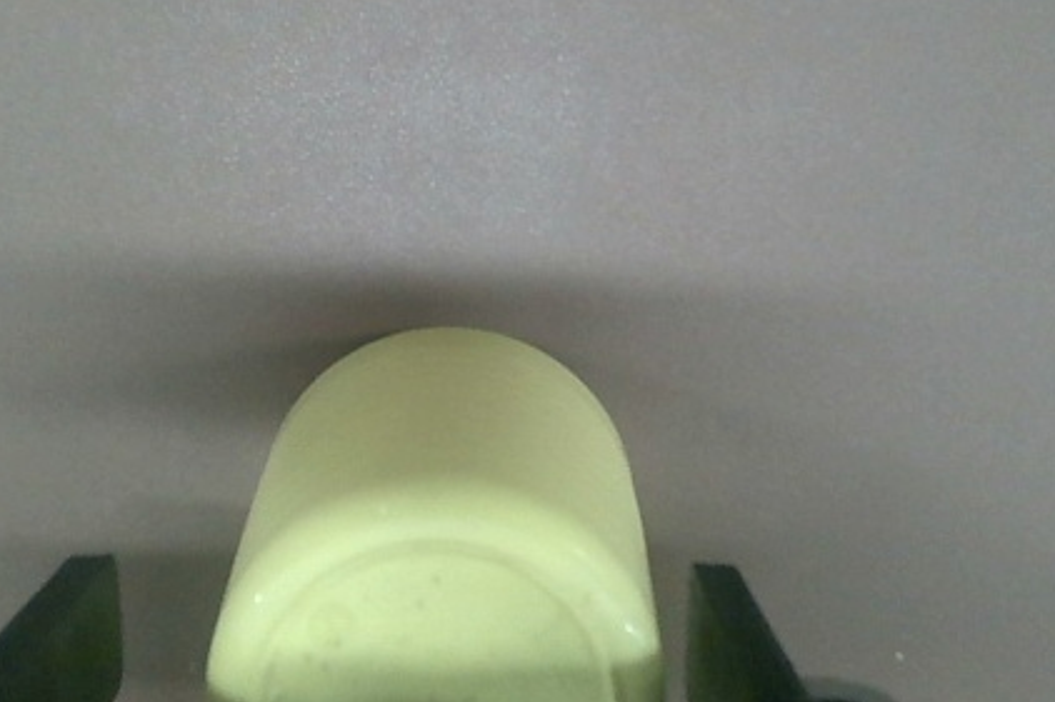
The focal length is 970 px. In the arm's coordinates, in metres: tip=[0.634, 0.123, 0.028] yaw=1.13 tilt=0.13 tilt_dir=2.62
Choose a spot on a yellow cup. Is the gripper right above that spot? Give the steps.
Yellow cup: pixel (433, 593)
Spot straight below the gripper: (412, 588)
Gap right in the picture: about 0.005 m
Gap up in the picture: about 0.017 m
Picture right, in the arm's axes = (cos(yaw), sin(yaw)) = (cos(1.13), sin(1.13)) = (0.427, 0.904)
Picture up, in the arm's axes = (-sin(yaw), cos(yaw)) = (-0.904, 0.427)
Move = gap right * picture right + gap up * picture up = 0.005 * (0.427, 0.904) + 0.017 * (-0.904, 0.427) = (-0.013, 0.012) m
Goal = tip + move = (0.634, 0.123) + (-0.013, 0.012) = (0.621, 0.135) m
Length of the move = sqrt((-0.013)^2 + 0.012^2) = 0.018 m
Lined up (within 0.02 m)? 0.018 < 0.02, so yes
